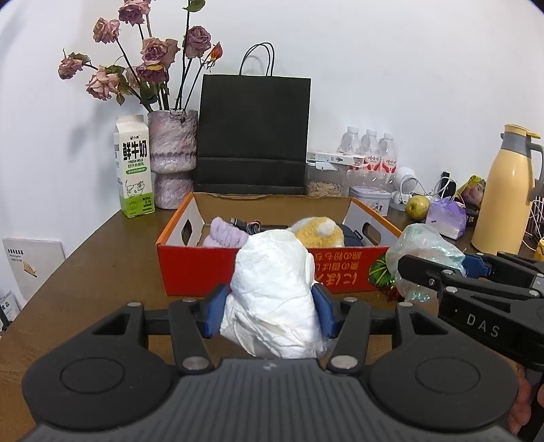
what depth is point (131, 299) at about 27.4 centimetres
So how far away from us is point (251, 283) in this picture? about 12.9 centimetres
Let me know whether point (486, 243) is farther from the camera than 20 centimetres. yes
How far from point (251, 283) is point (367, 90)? about 71.5 centimetres
